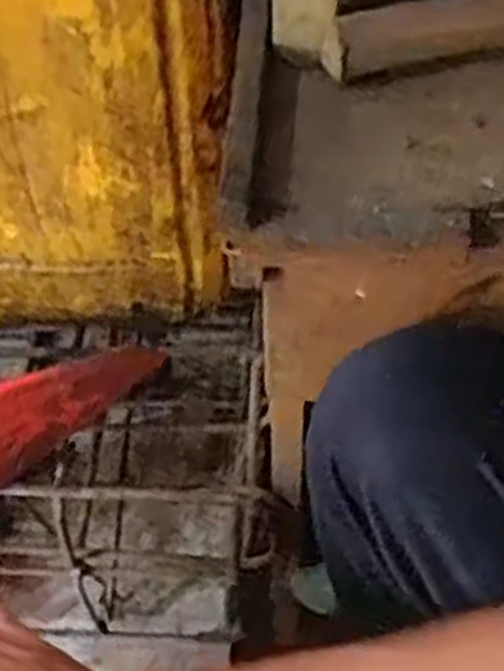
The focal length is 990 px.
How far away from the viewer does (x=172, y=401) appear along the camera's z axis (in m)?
0.92

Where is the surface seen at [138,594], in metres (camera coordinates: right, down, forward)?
(-0.095, 0.217, 0.806)

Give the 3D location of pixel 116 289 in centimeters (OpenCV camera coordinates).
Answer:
(-9.2, -3.0, 67.3)

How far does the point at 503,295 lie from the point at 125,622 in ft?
1.53

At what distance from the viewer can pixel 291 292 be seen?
485 millimetres

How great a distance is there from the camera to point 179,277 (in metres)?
0.68

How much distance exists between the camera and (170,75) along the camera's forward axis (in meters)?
0.55

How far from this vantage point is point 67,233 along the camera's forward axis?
2.062ft

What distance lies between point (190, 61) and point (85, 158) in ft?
0.27

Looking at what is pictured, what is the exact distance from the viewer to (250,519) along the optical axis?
0.63m

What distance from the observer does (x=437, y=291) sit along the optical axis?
1.560 feet

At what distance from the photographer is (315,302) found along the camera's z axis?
0.49 m

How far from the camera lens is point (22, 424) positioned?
24.04 inches

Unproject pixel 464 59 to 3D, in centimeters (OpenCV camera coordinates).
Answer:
(9.9, -12.8, 49.8)
